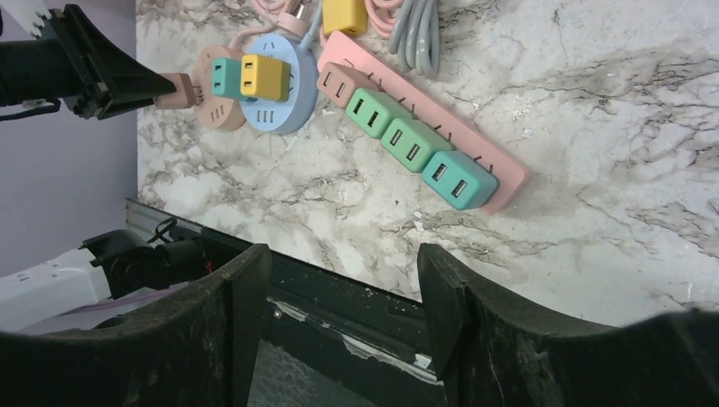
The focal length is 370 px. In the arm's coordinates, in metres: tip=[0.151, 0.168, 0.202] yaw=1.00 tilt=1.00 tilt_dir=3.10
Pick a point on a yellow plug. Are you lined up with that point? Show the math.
Yellow plug: pixel (265, 71)
Going straight down, the gripper lands at: (496, 216)
Error right in the image ≈ -0.207 m
Error up in the image ≈ 0.139 m
Image right, in the arm's axes = (cos(yaw), sin(yaw)) = (cos(1.00), sin(1.00)) = (0.540, 0.841)
Image up, in the arm's axes = (-sin(yaw), cos(yaw)) = (-0.841, 0.540)
Move = error right × image right + error up × image up = -0.207 × (0.540, 0.841) + 0.139 × (-0.841, 0.540) = (-0.229, -0.099) m
New position = tip + move = (0.151, 0.168) + (-0.229, -0.099) = (-0.078, 0.069) m
Distance to move = √((-0.229)² + (-0.099)²) = 0.249 m
Lined up (within 0.02 m)? 0.249 ≥ 0.02, so no
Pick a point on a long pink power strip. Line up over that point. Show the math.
Long pink power strip: pixel (342, 52)
Going straight down, the gripper lands at: (496, 216)
Error right in the image ≈ -0.136 m
Error up in the image ≈ 0.152 m
Image right, in the arm's axes = (cos(yaw), sin(yaw)) = (cos(1.00), sin(1.00)) = (0.540, 0.841)
Image up, in the arm's axes = (-sin(yaw), cos(yaw)) = (-0.841, 0.540)
Move = error right × image right + error up × image up = -0.136 × (0.540, 0.841) + 0.152 × (-0.841, 0.540) = (-0.201, -0.032) m
New position = tip + move = (0.151, 0.168) + (-0.201, -0.032) = (-0.050, 0.136) m
Distance to move = √((-0.201)² + (-0.032)²) = 0.204 m
Already lined up (within 0.02 m)? 0.204 ≥ 0.02, so no
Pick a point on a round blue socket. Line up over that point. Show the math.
Round blue socket: pixel (273, 116)
Going straight down, the gripper lands at: (496, 216)
Error right in the image ≈ -0.239 m
Error up in the image ≈ 0.103 m
Image right, in the arm's axes = (cos(yaw), sin(yaw)) = (cos(1.00), sin(1.00)) = (0.540, 0.841)
Image up, in the arm's axes = (-sin(yaw), cos(yaw)) = (-0.841, 0.540)
Move = error right × image right + error up × image up = -0.239 × (0.540, 0.841) + 0.103 × (-0.841, 0.540) = (-0.216, -0.145) m
New position = tip + move = (0.151, 0.168) + (-0.216, -0.145) = (-0.065, 0.023) m
Distance to move = √((-0.216)² + (-0.145)²) = 0.260 m
Already lined up (within 0.02 m)? 0.260 ≥ 0.02, so no
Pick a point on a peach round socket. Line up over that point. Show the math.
Peach round socket: pixel (218, 112)
Going straight down, the gripper lands at: (496, 216)
Error right in the image ≈ -0.346 m
Error up in the image ≈ 0.121 m
Image right, in the arm's axes = (cos(yaw), sin(yaw)) = (cos(1.00), sin(1.00)) = (0.540, 0.841)
Image up, in the arm's axes = (-sin(yaw), cos(yaw)) = (-0.841, 0.540)
Move = error right × image right + error up × image up = -0.346 × (0.540, 0.841) + 0.121 × (-0.841, 0.540) = (-0.289, -0.226) m
New position = tip + move = (0.151, 0.168) + (-0.289, -0.226) = (-0.138, -0.058) m
Distance to move = √((-0.289)² + (-0.226)²) = 0.367 m
Already lined up (within 0.02 m)? 0.367 ≥ 0.02, so no
